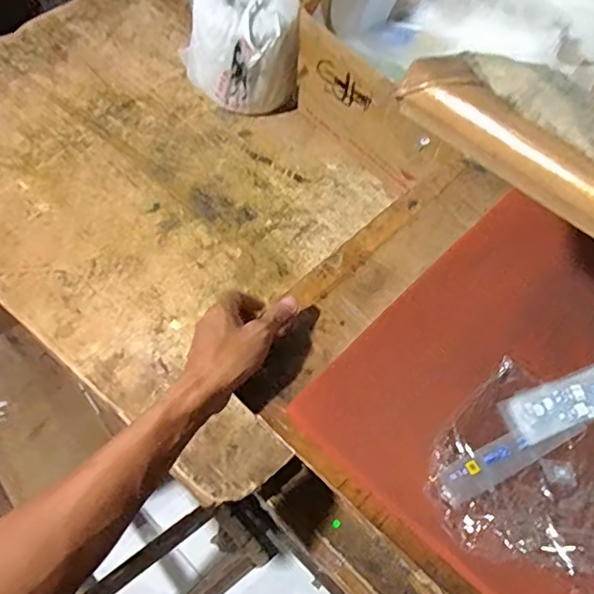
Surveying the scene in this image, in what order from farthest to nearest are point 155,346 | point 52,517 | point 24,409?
1. point 24,409
2. point 155,346
3. point 52,517

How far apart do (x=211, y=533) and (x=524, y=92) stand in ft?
4.415

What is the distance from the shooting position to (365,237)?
59.5 cm

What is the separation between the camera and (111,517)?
39.4 cm

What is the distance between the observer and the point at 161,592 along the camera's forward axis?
1.312 metres

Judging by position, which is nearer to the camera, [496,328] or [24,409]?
[496,328]

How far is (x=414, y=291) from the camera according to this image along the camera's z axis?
1.761 feet

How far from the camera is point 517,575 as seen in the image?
1.285 feet

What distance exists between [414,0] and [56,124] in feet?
1.928

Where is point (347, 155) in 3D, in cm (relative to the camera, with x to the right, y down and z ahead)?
(8.2, -22.2, 89.2)

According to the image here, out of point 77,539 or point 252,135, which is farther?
point 252,135

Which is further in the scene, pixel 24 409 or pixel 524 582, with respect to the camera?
pixel 24 409

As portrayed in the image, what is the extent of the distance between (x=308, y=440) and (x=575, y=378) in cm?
24.9

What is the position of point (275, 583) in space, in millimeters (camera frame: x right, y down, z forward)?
(-52, 708, 1306)

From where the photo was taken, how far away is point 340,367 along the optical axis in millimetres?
497

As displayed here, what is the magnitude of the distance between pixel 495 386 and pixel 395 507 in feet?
0.458

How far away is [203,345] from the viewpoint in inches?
17.87

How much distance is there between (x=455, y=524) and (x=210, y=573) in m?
1.089

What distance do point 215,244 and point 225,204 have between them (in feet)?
0.234

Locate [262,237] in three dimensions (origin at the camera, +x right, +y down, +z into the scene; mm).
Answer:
(-48, -82, 803)

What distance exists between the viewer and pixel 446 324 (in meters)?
0.522

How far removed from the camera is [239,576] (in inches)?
51.86

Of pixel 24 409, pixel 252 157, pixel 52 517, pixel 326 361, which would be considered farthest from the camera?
pixel 252 157
